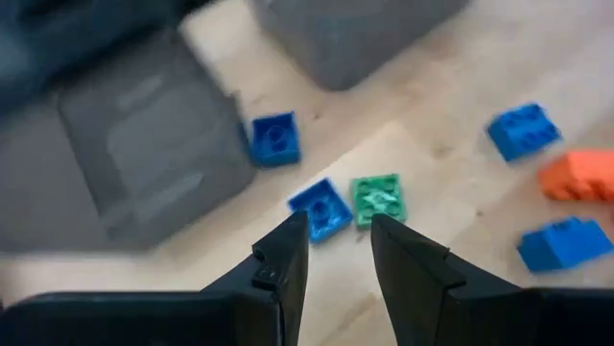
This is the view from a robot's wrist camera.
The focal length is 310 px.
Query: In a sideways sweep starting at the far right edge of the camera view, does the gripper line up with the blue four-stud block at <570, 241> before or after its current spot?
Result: before
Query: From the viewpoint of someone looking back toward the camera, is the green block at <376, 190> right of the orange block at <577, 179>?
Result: yes
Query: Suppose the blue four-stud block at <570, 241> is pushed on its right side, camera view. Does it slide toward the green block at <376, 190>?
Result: yes
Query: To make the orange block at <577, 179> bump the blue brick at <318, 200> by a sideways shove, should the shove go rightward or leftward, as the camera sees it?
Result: leftward
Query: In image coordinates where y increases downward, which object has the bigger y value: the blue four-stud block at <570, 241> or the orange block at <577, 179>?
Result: the blue four-stud block
